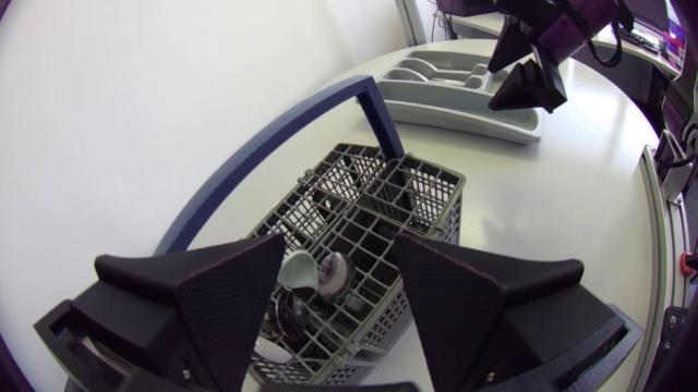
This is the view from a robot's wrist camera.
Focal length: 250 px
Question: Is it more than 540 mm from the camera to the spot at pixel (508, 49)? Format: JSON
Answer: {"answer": false}

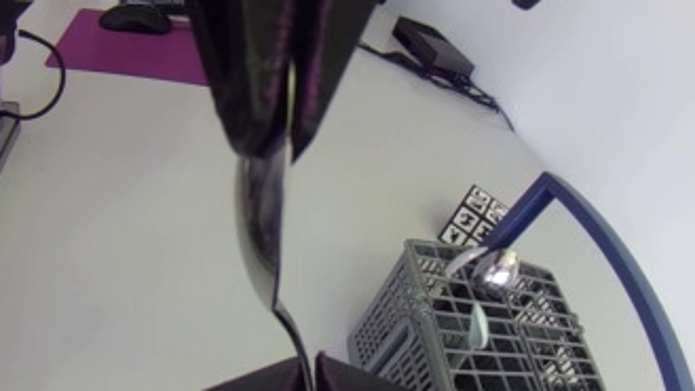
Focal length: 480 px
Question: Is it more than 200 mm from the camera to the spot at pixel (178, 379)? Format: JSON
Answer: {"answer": true}

